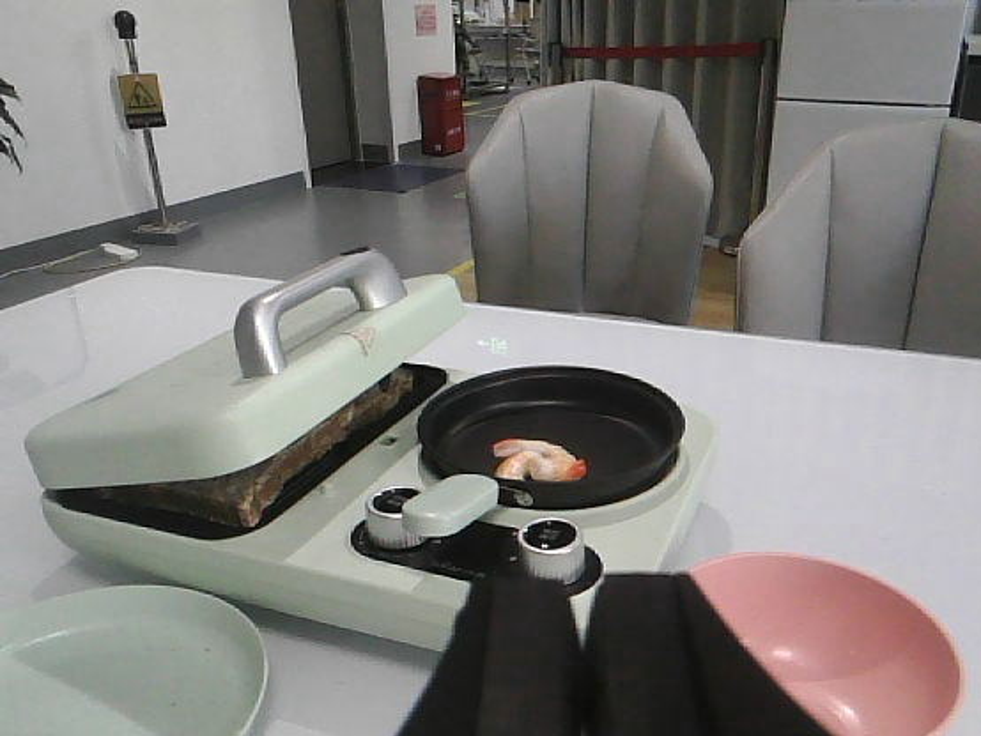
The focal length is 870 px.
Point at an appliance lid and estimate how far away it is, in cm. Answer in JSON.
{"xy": [190, 420], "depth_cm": 42.5}
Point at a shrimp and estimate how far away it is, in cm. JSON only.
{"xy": [528, 459], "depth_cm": 50.7}
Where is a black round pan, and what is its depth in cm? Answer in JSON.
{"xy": [608, 416], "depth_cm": 58.8}
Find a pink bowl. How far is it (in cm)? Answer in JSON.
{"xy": [847, 644], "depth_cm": 41.7}
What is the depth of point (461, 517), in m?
0.40
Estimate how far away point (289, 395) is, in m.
0.45
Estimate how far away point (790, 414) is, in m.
0.73
